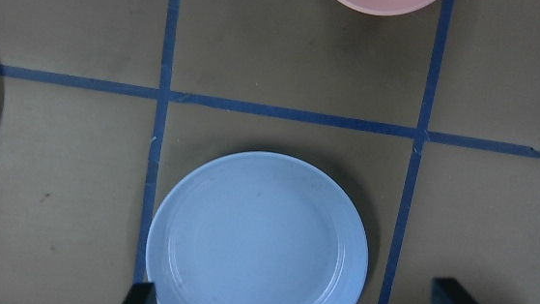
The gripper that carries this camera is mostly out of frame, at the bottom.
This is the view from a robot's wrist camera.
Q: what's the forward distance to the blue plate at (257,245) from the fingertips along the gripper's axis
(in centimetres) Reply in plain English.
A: The remaining forward travel before the fingers are even with the blue plate at (257,245) is 26.1 cm.
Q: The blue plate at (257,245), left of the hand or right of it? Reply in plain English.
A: For alignment with the blue plate at (257,245), the direction of travel is left.
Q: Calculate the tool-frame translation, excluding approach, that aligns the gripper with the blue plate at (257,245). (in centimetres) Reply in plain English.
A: The alignment correction needed for the blue plate at (257,245) in the gripper's own frame is 1.3 cm to the left and 8.3 cm down.
